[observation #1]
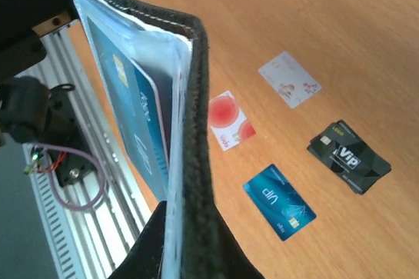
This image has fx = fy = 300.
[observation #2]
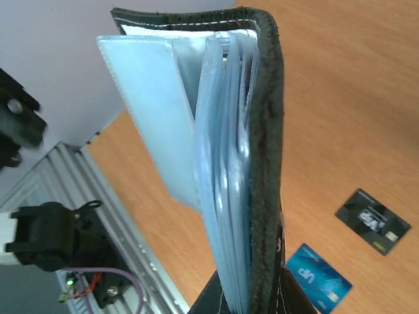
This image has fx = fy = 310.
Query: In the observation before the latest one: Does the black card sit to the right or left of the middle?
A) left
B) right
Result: B
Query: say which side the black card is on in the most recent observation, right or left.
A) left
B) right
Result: B
